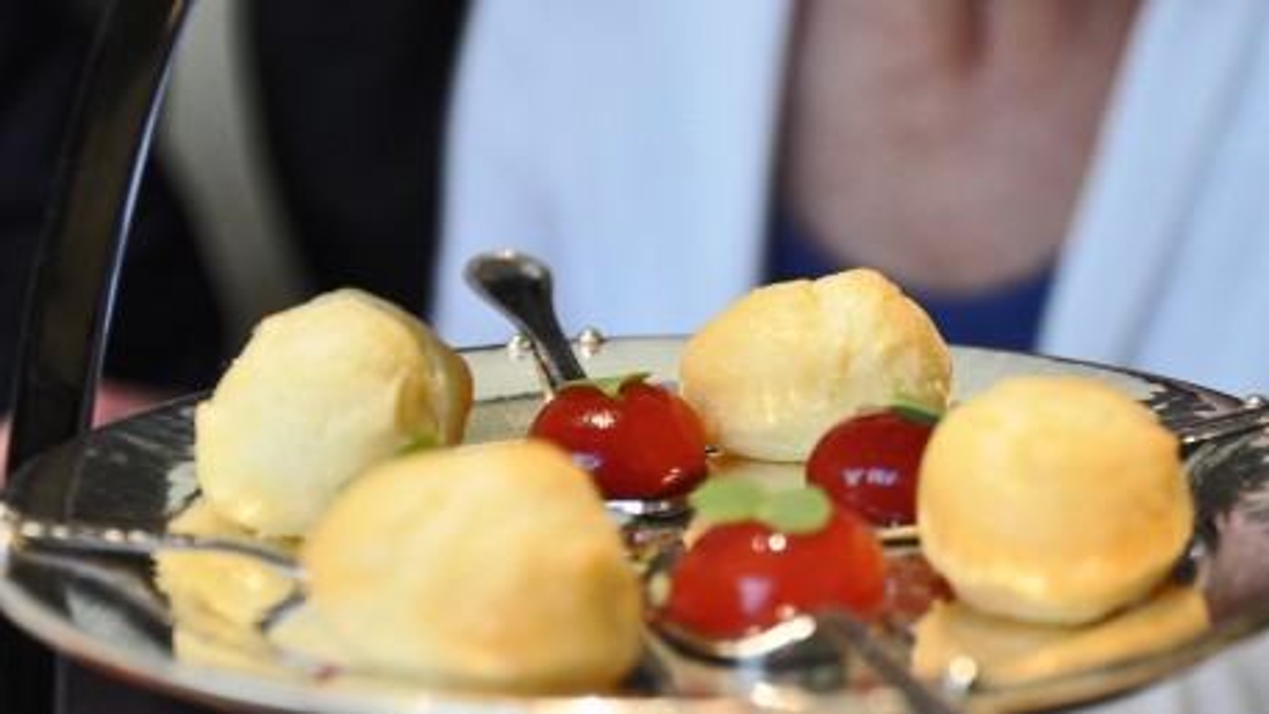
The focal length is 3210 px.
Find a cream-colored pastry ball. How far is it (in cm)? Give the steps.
Location: (476, 573)
Endpoints: (304, 545), (640, 598)
Apparent size = √((640 − 304)² + (598 − 545)²) = 340 px
Physical size ≈ 5.6 cm
Distance from the camera = focal length × physical size / apparent size = 3210 × 5.6 / 340 = 52.9 cm
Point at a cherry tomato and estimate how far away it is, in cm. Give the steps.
Location: (776, 576)
Endpoints: (670, 593), (884, 559)
Apparent size = √((884 − 670)² + (593 − 559)²) = 217 px
Physical size ≈ 3.7 cm
Distance from the camera = focal length × physical size / apparent size = 3210 × 3.7 / 217 = 54.7 cm
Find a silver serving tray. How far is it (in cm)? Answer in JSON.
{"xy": [687, 707], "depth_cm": 48.6}
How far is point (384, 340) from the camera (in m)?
0.604
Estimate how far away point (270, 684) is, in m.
0.497
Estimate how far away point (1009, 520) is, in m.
0.551
